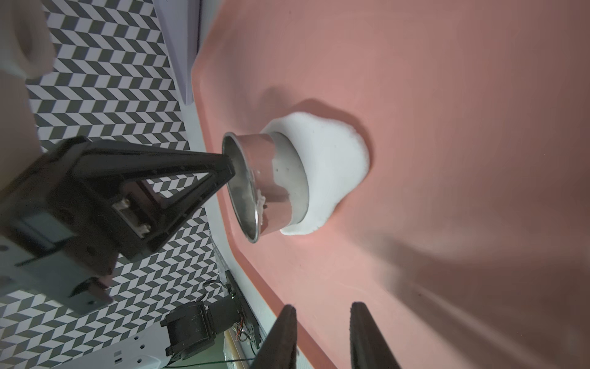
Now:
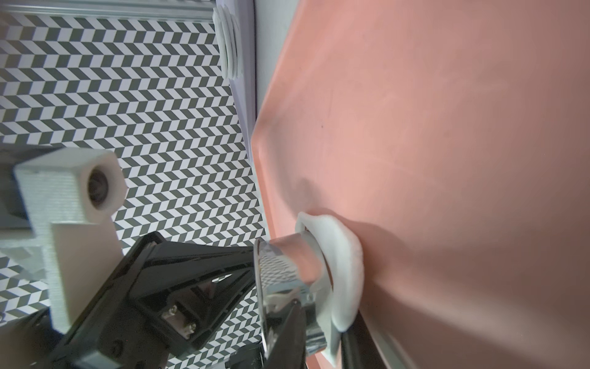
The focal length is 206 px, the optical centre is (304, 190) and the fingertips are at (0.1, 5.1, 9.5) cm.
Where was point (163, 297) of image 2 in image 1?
[114, 183]
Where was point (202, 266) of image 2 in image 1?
[158, 160]
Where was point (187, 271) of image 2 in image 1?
[141, 162]
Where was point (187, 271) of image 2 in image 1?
[141, 163]
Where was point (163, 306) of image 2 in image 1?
[114, 195]
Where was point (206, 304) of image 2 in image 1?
[159, 211]
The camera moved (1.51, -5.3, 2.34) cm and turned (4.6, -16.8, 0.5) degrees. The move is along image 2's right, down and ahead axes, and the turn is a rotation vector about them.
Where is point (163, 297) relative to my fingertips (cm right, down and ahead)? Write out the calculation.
Same point in image 1: (114, 183)
Lens distortion: small, but non-square pixels can throw off triangulation
Depth: about 13.5 cm
Right of the camera: about -9.3 cm
Down from the camera: about 6.5 cm
Offset = (right, down, depth) - fingertips = (-9.3, 6.5, 13.5) - (0.1, 5.1, 9.5) = (-9.4, 1.4, 4.0) cm
Would closing now pinch that exact spot? no
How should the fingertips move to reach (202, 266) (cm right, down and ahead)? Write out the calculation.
Same point in image 1: (158, 160)
Lens distortion: small, but non-square pixels can throw off triangulation
Depth: about 13.9 cm
Right of the camera: about -6.9 cm
Down from the camera: about 4.7 cm
Offset = (right, down, depth) - fingertips = (-6.9, 4.7, 13.9) - (0.1, 5.1, 9.5) = (-7.0, -0.4, 4.4) cm
Would closing now pinch that exact spot? no
